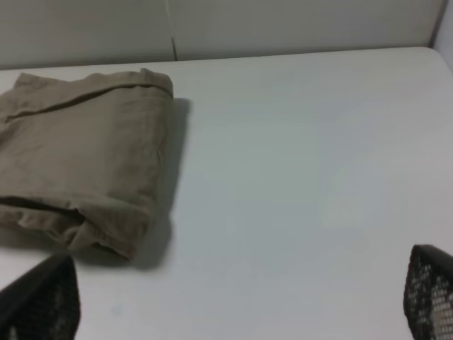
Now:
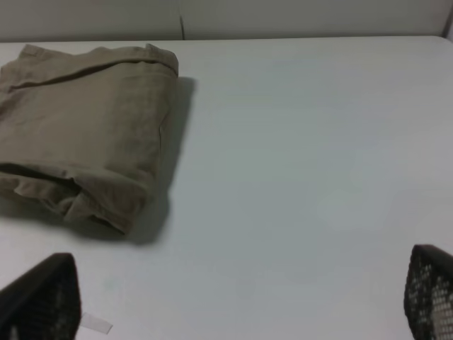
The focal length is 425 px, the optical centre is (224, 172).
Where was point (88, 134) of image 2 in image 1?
[87, 162]
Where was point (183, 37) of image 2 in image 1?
[175, 58]
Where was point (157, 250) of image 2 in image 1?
[162, 275]
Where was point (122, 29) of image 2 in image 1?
[115, 53]
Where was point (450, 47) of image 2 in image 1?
[438, 57]
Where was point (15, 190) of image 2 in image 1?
[19, 222]
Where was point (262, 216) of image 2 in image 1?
[264, 235]
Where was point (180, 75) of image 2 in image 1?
[175, 96]
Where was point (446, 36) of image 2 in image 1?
[433, 46]
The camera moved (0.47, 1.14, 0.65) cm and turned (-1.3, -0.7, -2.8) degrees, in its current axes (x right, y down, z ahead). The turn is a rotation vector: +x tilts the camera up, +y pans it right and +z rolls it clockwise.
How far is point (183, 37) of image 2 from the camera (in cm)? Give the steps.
Match in image 1: (175, 58)
Lens distortion: small
Without the rotation = (175, 58) rotated by (1.3, 0.7, 2.8) degrees = (186, 46)
Disparity in y = 46 - 37 = 9 px, too small to triangulate
Depth ≈ 68.1 cm
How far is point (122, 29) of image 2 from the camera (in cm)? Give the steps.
Match in image 1: (115, 53)
Lens distortion: small
Without the rotation = (115, 53) rotated by (1.3, 0.7, 2.8) degrees = (126, 38)
Disparity in y = 38 - 29 = 9 px, too small to triangulate
Depth ≈ 67.3 cm
